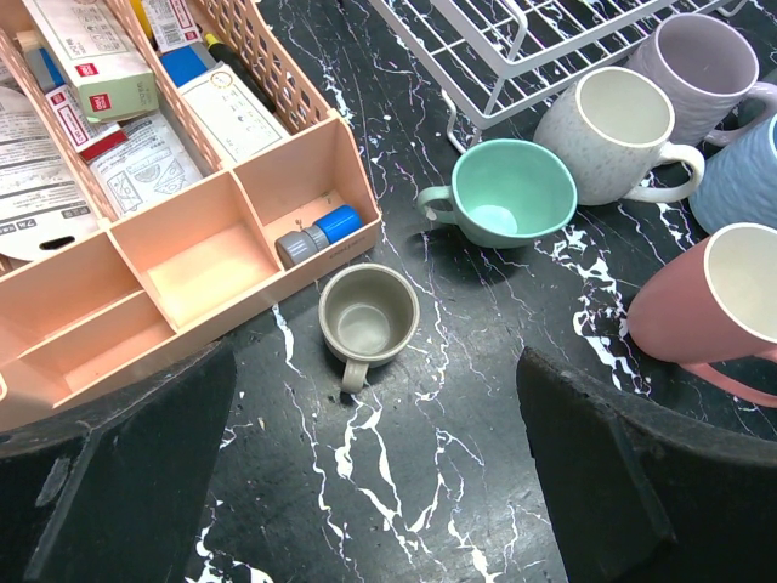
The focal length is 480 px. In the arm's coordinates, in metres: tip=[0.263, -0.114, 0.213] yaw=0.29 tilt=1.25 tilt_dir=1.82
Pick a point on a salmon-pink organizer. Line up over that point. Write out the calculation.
Salmon-pink organizer: pixel (196, 255)
Going straight down, the gripper lands at: (341, 426)
Error right in the image ≈ -0.109 m
Error up in the image ≈ 0.112 m
Image right, in the arm's axes = (cos(yaw), sin(yaw)) = (cos(0.29), sin(0.29)) = (0.958, 0.286)
Image up, in the arm's axes = (-sin(yaw), cos(yaw)) = (-0.286, 0.958)
Move = error right × image right + error up × image up = -0.109 × (0.958, 0.286) + 0.112 × (-0.286, 0.958) = (-0.136, 0.076) m
Goal = tip + move = (0.263, -0.114) + (-0.136, 0.076) = (0.127, -0.038) m
Length of the move = √((-0.136)² + 0.076²) = 0.156 m
Lined up to begin with (within 0.02 m)? 0.156 ≥ 0.02, so no
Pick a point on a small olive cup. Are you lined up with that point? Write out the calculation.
Small olive cup: pixel (367, 318)
Going straight down, the gripper lands at: (341, 426)
Error right in the image ≈ 0.016 m
Error up in the image ≈ 0.079 m
Image right, in the arm's axes = (cos(yaw), sin(yaw)) = (cos(0.29), sin(0.29)) = (0.958, 0.286)
Image up, in the arm's axes = (-sin(yaw), cos(yaw)) = (-0.286, 0.958)
Move = error right × image right + error up × image up = 0.016 × (0.958, 0.286) + 0.079 × (-0.286, 0.958) = (-0.007, 0.080) m
Goal = tip + move = (0.263, -0.114) + (-0.007, 0.080) = (0.256, -0.034) m
Length of the move = √((-0.007)² + 0.080²) = 0.080 m
Lined up (within 0.02 m)? 0.080 ≥ 0.02, so no
